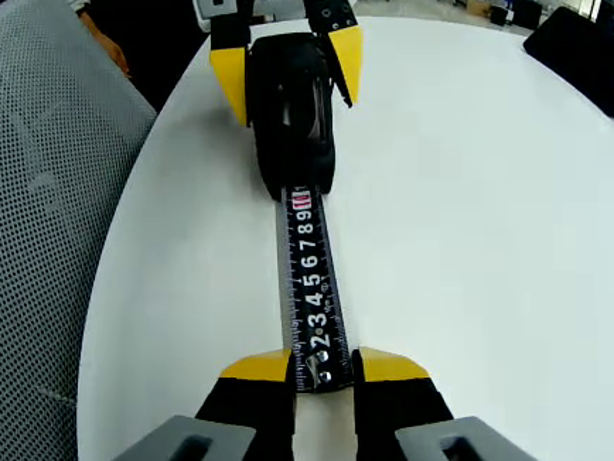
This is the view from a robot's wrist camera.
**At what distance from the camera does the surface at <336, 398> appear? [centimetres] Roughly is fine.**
It's 12 cm away.

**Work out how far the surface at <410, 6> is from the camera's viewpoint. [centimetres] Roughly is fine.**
It's about 274 cm away.

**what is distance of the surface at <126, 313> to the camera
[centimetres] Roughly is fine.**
The camera is 14 cm from the surface at <126, 313>.

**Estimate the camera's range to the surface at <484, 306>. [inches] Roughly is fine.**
5 in from the camera.

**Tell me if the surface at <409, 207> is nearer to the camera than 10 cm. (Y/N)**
N

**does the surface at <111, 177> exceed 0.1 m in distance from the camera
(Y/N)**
Y

